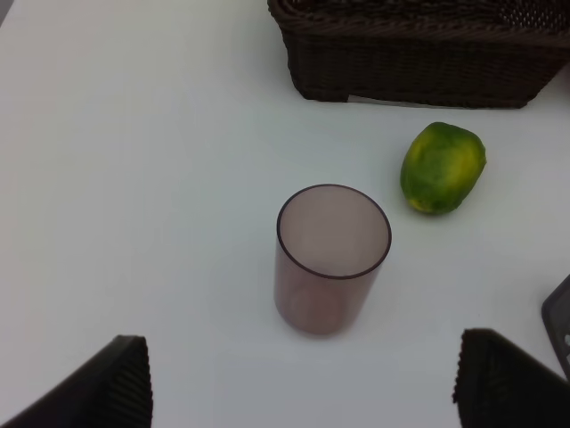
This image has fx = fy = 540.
Q1. Determine whether the upright mauve cup at column 332, row 258 is positioned to the right of the gripper in the frame.
A1. yes

Q2. Determine whether the green fruit at column 442, row 167 is positioned to the right of the gripper in the frame.
A2. yes

Q3. How far is the green fruit at column 442, row 167 beyond where the jaws currently end, along the gripper axis?
A3. 0.307 m

